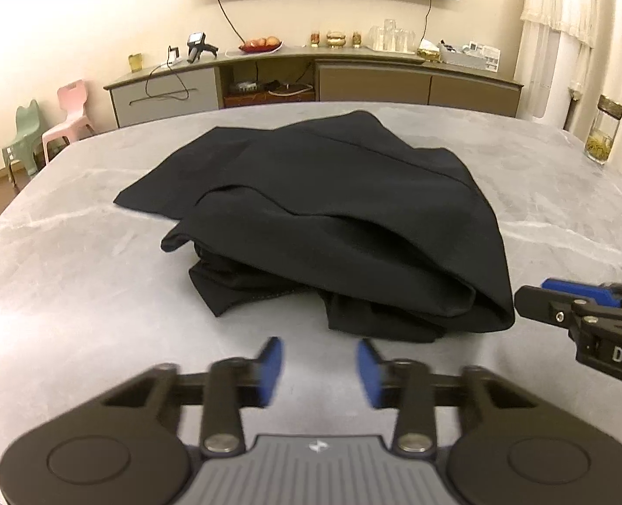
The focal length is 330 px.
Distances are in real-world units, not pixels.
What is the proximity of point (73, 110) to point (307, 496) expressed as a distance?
2547mm

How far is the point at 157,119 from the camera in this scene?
155.6 cm

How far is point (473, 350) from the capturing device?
21.5cm

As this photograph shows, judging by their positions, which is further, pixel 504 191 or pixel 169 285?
pixel 504 191

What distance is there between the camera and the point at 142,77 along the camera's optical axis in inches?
54.38

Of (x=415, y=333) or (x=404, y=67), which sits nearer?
(x=415, y=333)

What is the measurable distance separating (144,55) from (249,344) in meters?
2.12

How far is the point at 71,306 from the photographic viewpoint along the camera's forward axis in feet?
0.79

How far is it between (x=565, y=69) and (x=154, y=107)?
2.33m

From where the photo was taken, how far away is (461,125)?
0.59 meters

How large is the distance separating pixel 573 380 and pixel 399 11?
202.3cm

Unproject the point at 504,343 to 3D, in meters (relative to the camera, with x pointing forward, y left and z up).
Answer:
(0.217, -0.152, -0.069)

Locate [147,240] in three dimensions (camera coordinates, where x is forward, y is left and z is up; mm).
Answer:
(308, 169, 14)

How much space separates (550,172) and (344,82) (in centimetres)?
126.1

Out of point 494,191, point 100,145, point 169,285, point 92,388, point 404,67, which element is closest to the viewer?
point 92,388

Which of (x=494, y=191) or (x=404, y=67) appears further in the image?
(x=404, y=67)

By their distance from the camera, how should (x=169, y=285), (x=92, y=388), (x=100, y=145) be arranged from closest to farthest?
(x=92, y=388)
(x=169, y=285)
(x=100, y=145)

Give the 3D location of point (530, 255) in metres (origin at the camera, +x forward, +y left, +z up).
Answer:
(0.305, -0.244, 0.001)

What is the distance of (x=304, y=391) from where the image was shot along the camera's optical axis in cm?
19.7

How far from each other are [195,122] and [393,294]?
0.53m

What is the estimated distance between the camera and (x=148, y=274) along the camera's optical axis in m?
0.27

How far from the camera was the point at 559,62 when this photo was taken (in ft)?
3.97

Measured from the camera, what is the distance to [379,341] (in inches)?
8.84
